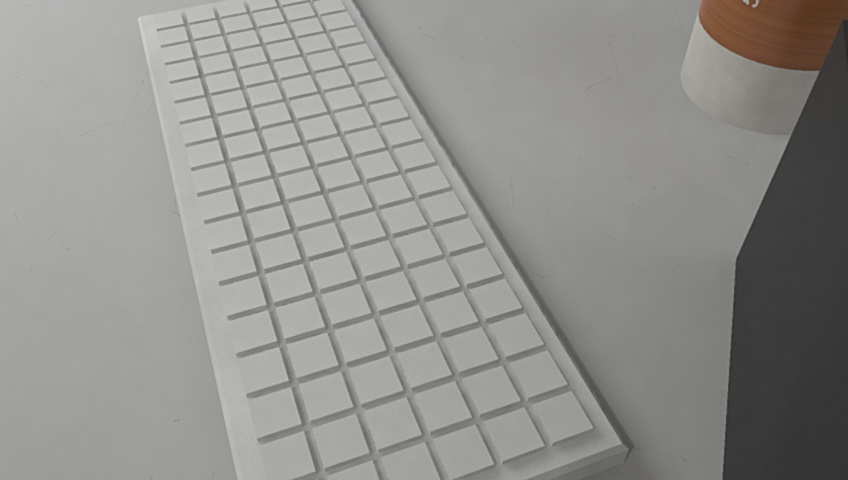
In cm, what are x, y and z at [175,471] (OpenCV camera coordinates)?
(-8.9, 8.3, 26.9)

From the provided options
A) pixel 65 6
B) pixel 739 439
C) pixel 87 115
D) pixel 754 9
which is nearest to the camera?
pixel 739 439

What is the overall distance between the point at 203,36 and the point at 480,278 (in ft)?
0.788

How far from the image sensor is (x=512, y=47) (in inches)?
17.97

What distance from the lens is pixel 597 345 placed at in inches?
12.01

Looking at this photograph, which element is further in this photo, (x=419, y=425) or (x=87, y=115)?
(x=87, y=115)

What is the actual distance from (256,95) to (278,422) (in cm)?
19.7

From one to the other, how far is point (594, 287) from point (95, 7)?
14.89 inches

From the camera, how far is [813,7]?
1.130 feet

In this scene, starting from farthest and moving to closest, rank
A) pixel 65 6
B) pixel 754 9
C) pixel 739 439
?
pixel 65 6, pixel 754 9, pixel 739 439

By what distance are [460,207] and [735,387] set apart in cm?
13.5

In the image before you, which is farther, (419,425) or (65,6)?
(65,6)

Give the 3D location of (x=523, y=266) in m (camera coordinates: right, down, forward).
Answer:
(0.045, 0.012, 0.335)

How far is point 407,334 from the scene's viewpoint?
0.289m

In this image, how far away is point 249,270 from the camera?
312mm

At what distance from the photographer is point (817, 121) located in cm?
25.1

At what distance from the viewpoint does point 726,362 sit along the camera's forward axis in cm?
29.9

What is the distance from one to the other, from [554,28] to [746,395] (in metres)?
0.284

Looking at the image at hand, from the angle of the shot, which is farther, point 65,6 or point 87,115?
point 65,6

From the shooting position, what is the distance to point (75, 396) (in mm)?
290

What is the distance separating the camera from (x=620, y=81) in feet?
1.415

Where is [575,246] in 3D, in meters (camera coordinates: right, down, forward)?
(0.070, 0.003, 0.343)

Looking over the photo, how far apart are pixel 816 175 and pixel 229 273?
221 millimetres
